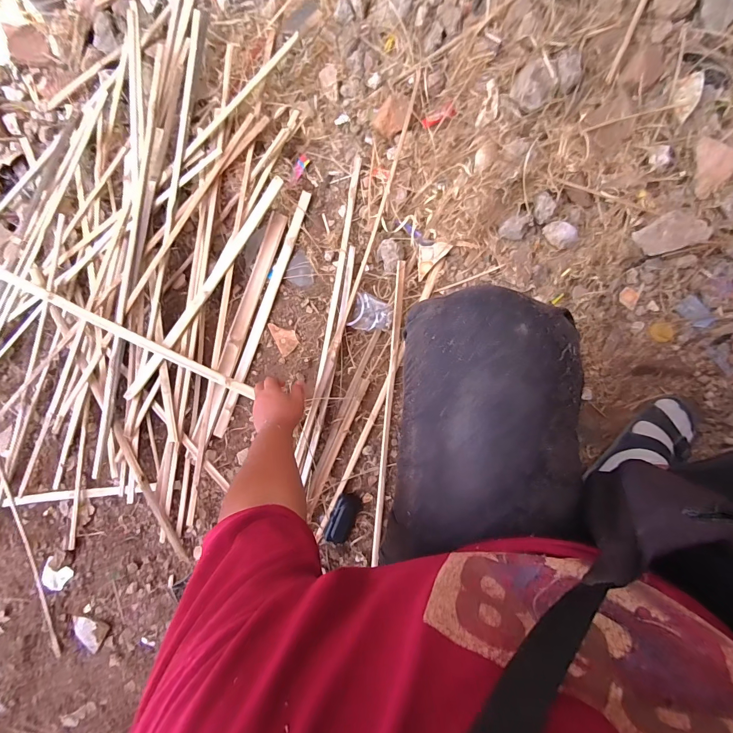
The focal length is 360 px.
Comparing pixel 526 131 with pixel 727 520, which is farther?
pixel 526 131

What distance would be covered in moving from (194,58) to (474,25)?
1.822ft

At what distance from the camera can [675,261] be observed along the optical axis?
2.108ft

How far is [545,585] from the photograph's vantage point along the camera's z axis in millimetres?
280

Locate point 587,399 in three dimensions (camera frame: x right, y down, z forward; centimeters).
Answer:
(44.2, 6.6, 71.1)

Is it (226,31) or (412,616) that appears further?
(226,31)

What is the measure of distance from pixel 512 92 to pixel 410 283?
387 mm

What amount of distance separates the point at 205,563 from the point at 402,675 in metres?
0.212

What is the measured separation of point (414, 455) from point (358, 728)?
0.733 ft

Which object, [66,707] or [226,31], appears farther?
[66,707]

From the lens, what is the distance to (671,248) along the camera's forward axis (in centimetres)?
61.7

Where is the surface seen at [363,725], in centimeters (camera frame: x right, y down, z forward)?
(-0.1, 18.5, 18.4)

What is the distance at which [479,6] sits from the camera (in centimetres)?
67.7

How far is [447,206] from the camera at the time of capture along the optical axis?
696mm

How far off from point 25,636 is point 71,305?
0.857 metres

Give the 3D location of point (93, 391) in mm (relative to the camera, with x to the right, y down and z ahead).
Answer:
(-620, 57, 810)

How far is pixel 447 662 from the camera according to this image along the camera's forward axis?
210mm

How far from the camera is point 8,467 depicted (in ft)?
2.840

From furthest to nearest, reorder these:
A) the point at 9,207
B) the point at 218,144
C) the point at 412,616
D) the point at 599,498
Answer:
1. the point at 9,207
2. the point at 218,144
3. the point at 599,498
4. the point at 412,616

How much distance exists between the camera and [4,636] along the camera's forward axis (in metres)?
0.905

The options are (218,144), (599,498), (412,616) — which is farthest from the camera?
(218,144)

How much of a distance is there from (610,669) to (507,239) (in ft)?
2.158

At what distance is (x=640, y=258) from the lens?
2.166 feet
